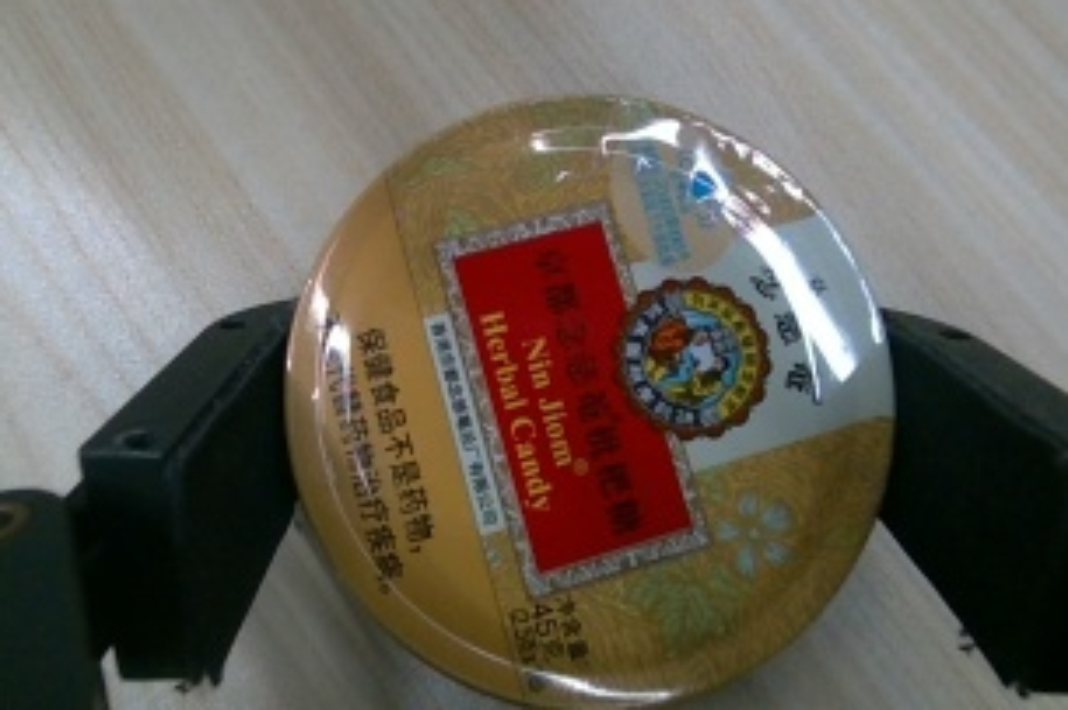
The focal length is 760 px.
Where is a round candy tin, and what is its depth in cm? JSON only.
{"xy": [590, 365], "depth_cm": 8.6}
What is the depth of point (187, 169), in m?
0.115
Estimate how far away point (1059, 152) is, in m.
0.125
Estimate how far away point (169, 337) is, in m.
0.112
